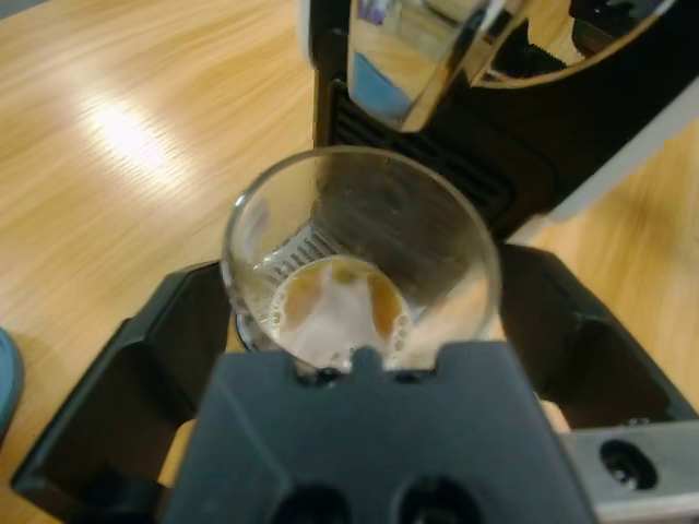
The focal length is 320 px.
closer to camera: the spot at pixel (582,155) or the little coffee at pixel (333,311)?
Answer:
spot at pixel (582,155)
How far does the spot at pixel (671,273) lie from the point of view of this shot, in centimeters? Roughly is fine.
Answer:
25
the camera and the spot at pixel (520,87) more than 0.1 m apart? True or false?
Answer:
False.
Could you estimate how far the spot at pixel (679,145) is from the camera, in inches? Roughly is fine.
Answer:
13
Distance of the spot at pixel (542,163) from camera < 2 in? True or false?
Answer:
False.
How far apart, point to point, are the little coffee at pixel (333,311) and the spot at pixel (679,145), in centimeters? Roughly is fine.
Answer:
45
